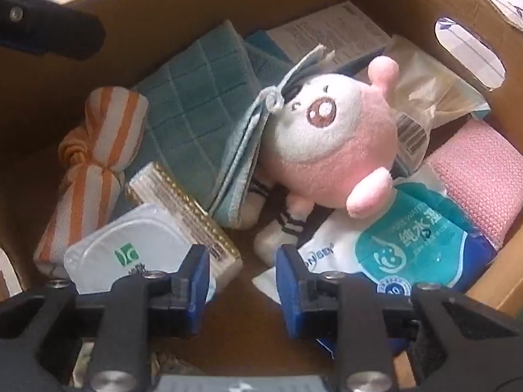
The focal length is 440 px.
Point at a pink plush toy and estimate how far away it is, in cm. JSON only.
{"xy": [329, 143], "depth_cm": 25.1}
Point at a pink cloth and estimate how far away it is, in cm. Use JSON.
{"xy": [485, 175], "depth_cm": 30.2}
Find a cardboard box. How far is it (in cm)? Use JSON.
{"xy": [6, 106], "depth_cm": 26.5}
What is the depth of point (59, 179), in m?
0.30
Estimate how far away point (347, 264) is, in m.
0.25
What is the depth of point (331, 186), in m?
0.25
